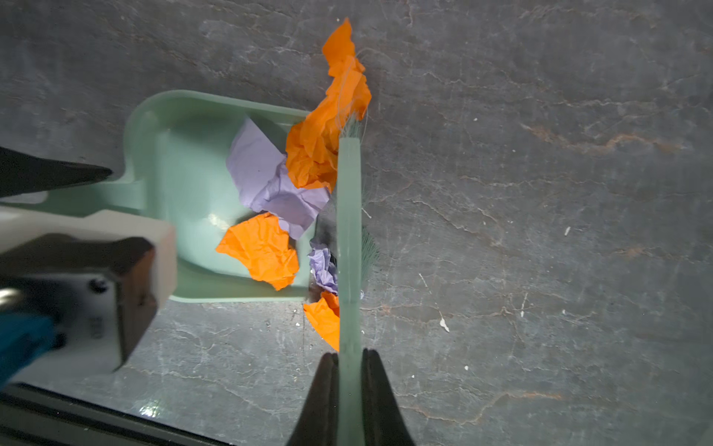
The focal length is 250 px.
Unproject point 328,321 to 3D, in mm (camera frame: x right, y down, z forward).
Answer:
(-17, 81, 218)

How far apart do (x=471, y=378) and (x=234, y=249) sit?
267 millimetres

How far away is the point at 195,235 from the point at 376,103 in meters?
0.18

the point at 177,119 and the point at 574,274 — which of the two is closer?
the point at 177,119

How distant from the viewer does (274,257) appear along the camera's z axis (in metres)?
0.20

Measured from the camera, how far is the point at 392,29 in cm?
19.9

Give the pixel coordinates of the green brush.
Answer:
(349, 215)

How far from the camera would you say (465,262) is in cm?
24.0

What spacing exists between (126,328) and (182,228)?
0.15 m

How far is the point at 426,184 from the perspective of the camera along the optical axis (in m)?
0.22

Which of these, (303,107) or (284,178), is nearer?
(284,178)

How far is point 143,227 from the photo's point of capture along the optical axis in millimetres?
88

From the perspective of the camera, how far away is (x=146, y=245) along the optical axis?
79 millimetres

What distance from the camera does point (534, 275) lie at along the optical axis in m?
0.25

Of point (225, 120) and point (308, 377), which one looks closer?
point (225, 120)

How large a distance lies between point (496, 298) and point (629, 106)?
20.8 cm

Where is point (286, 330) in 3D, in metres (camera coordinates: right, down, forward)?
(-0.057, 0.093, 0.230)

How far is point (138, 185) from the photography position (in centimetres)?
16.8
